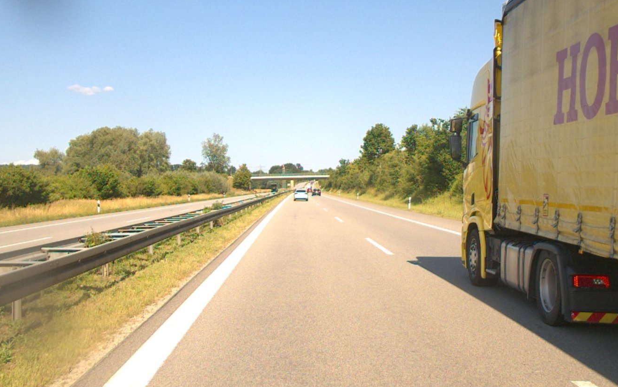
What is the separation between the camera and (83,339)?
24.2ft

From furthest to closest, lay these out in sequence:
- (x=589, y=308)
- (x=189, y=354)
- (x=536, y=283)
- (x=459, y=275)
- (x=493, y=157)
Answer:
(x=459, y=275)
(x=493, y=157)
(x=536, y=283)
(x=589, y=308)
(x=189, y=354)

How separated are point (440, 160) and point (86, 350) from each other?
195 ft

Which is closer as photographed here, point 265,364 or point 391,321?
point 265,364

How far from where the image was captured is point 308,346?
7.47 m

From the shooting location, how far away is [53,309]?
895 centimetres

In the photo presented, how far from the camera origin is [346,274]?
531 inches

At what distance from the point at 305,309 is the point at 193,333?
210 centimetres

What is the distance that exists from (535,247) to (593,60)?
2.75 metres

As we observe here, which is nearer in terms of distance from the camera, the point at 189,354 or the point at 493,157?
the point at 189,354

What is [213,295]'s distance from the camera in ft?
35.0

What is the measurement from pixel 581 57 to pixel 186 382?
513cm

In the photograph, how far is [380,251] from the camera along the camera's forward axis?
18446 millimetres

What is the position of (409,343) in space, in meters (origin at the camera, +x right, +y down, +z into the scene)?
(1.01, 1.44, 7.62)

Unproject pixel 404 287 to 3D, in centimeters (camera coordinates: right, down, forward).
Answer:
(148, 140, 1177)

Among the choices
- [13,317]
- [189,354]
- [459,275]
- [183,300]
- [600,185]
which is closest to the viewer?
[189,354]

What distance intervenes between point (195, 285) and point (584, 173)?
6291mm

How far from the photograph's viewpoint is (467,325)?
8.52 m

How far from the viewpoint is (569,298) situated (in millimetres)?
8297

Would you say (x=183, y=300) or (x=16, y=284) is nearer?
(x=16, y=284)

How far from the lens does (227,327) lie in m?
8.31

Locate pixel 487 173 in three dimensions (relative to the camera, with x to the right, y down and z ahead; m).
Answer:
(2.76, -0.29, 11.68)

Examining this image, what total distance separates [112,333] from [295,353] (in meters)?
2.15
